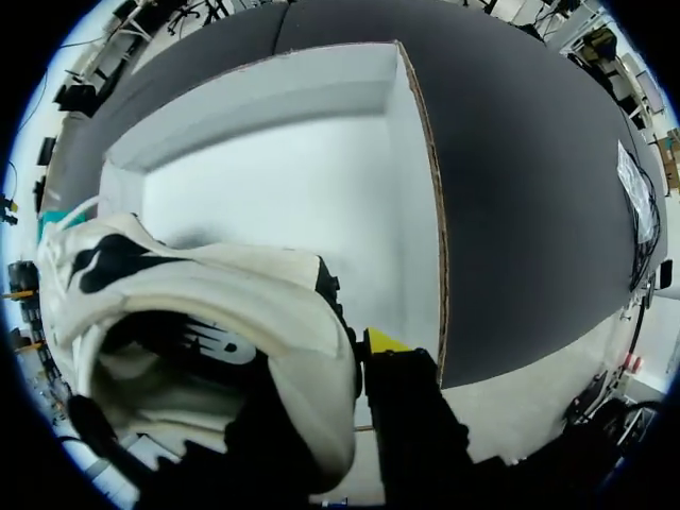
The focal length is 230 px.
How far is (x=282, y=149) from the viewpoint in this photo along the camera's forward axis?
22.3 cm

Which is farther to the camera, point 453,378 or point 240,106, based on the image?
point 453,378

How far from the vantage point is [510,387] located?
227mm

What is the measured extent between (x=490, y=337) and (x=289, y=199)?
11.40 inches

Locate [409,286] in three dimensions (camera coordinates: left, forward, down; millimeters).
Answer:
(-64, 213, 36)

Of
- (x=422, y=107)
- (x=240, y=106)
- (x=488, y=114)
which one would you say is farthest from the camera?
(x=488, y=114)

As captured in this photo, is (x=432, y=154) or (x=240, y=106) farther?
(x=240, y=106)

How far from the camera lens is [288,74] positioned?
5.40 inches

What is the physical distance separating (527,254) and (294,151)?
308 mm

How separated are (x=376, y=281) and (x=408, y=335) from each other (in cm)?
7.0

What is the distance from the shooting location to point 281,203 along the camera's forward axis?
22.6 centimetres

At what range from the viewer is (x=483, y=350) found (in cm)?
22.2

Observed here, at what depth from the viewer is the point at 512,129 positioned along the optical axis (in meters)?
0.21

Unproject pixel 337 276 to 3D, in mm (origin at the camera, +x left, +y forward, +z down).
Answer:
(8, 221, 27)

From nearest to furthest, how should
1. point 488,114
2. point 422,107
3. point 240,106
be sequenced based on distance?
point 422,107, point 240,106, point 488,114

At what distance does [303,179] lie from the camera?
223mm

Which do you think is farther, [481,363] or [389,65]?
[481,363]

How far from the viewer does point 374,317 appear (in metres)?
0.22

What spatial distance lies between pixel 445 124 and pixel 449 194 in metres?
0.09

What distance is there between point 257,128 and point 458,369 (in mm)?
377

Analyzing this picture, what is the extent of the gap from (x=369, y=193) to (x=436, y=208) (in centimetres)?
10.2

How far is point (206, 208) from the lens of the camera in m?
0.23

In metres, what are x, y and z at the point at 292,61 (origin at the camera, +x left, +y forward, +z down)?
(0.040, 0.122, -0.143)
